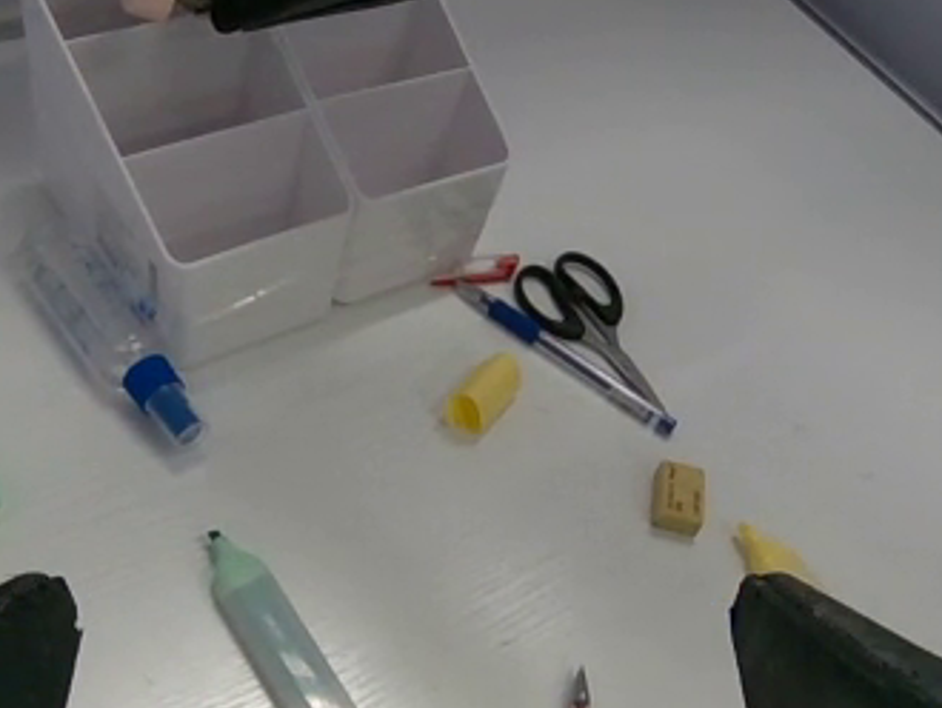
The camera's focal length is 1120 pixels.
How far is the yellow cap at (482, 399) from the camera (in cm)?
56.0
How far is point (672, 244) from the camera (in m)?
0.649
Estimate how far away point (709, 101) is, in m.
0.743
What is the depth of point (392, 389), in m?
0.542
